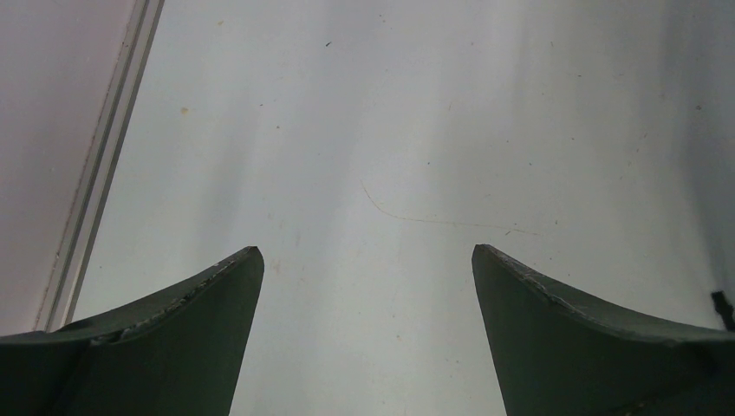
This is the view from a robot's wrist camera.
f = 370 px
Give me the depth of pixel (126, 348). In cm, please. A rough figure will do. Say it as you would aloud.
seven centimetres
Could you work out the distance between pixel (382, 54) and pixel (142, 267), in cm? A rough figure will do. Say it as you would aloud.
thirty centimetres
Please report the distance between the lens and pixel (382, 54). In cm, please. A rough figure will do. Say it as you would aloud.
thirty-five centimetres
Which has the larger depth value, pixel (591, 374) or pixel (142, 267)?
pixel (142, 267)
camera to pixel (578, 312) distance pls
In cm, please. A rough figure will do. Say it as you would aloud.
eight centimetres
